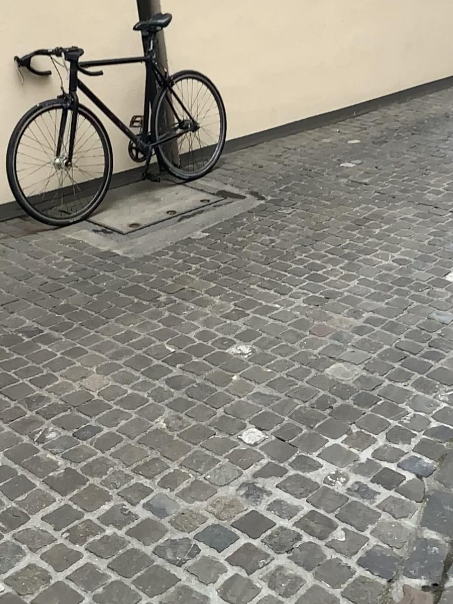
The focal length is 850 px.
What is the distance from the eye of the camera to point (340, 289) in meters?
3.72

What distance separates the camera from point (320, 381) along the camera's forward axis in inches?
119

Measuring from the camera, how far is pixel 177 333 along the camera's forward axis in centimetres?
341

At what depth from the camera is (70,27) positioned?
15.5 ft

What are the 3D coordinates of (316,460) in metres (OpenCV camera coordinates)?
(0.27, 0.48, 2.58)

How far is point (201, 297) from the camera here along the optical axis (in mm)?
3718

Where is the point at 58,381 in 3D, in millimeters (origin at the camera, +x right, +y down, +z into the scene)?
(-600, 280, 3087)

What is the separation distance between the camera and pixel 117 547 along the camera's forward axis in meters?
2.26

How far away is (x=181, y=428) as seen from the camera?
279 cm

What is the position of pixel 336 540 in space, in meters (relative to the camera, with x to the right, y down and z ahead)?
(0.29, 0.62, 2.25)

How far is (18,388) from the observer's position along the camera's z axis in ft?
9.98

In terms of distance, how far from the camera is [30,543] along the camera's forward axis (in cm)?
229

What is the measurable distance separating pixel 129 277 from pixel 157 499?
1668 millimetres
